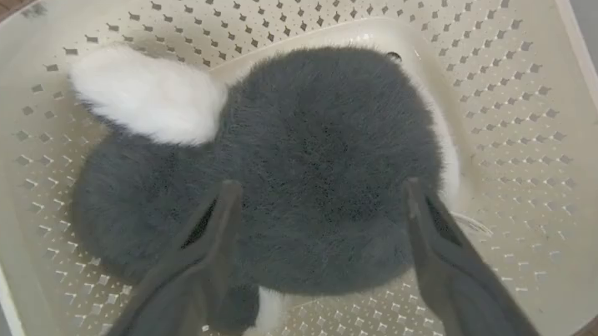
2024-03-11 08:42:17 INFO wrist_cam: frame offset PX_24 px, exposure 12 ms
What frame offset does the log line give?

PX_24 px

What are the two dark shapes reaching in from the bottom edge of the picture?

The gripper's fingers

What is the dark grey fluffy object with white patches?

It looks like a plush toy.

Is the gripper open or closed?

Open

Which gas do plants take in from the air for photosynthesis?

Carbon dioxide

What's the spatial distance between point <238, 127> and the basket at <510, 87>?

6.2 inches or so.

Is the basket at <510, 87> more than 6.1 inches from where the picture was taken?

Yes

